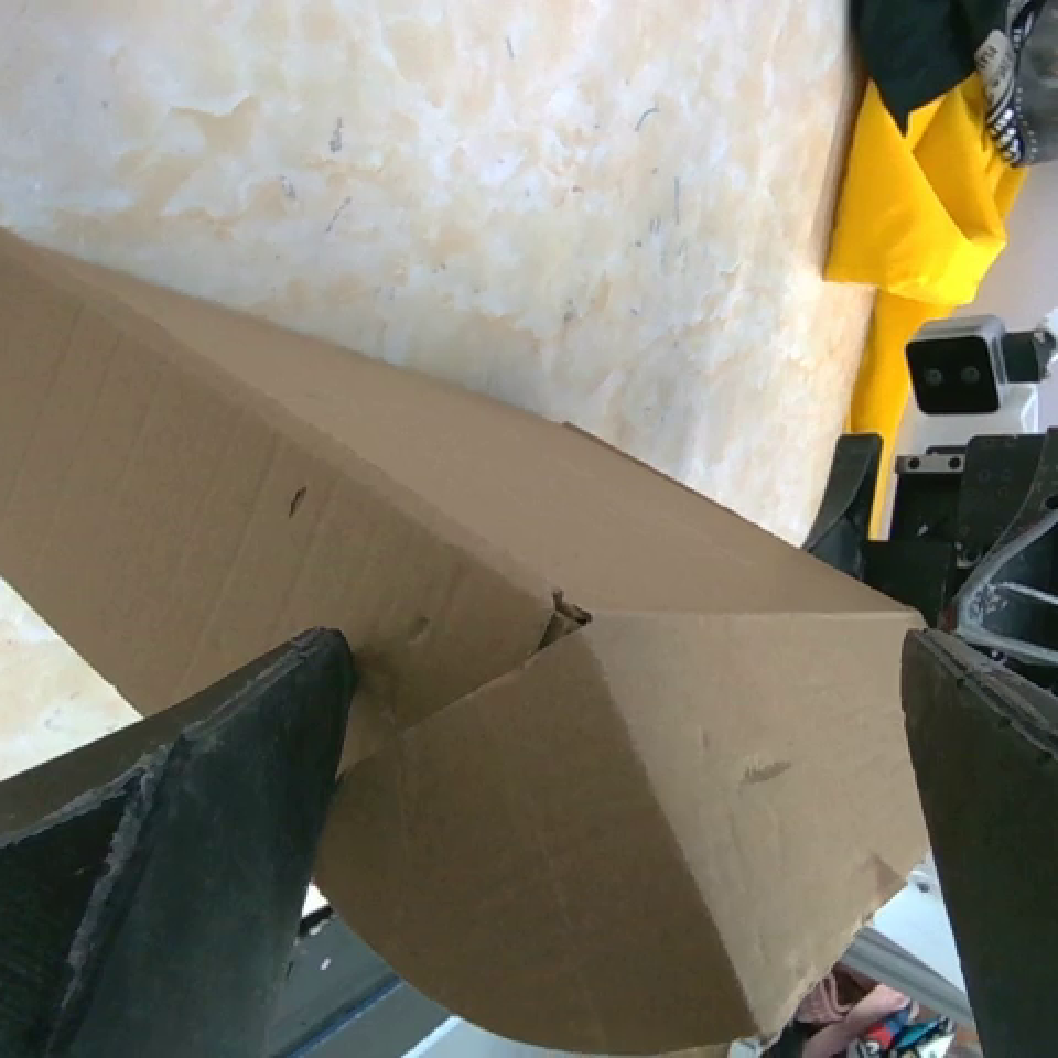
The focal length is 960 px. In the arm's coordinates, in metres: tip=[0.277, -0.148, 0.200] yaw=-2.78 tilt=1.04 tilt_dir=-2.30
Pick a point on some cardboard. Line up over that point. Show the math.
Cardboard: at (624, 836)
Spot straight below the gripper: (623, 652)
Offset right in the picture ≈ -0.022 m
Offset up in the picture ≈ -0.011 m
Picture right, in the arm's axes = (cos(yaw), sin(yaw)) = (cos(-2.78), sin(-2.78)) = (-0.935, -0.354)
Picture up, in the arm's axes = (-sin(yaw), cos(yaw)) = (0.354, -0.935)
Move = offset right × picture right + offset up × picture up = -0.022 × (-0.935, -0.354) + (-0.011) × (0.354, -0.935) = (0.017, 0.018) m
New position = tip + move = (0.277, -0.148) + (0.017, 0.018) = (0.294, -0.130) m
Length of the move = √(0.017² + 0.018²) = 0.025 m
Lined up before the move (within 0.02 m)? 0.025 ≥ 0.02, so no
